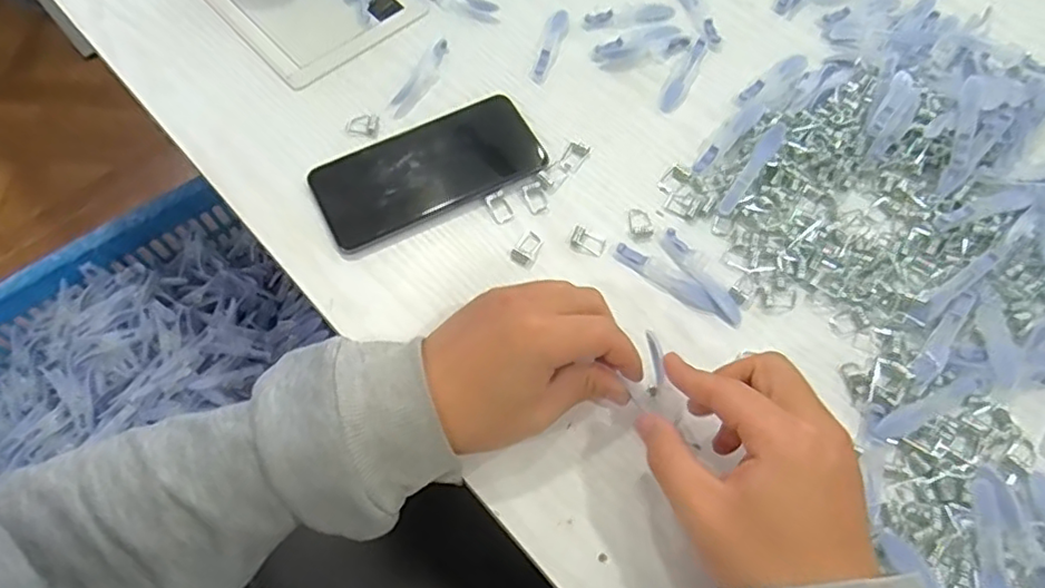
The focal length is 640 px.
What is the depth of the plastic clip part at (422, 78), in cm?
50.6
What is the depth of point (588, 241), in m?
0.445
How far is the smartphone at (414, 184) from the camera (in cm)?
46.7
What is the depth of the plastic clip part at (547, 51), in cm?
52.3
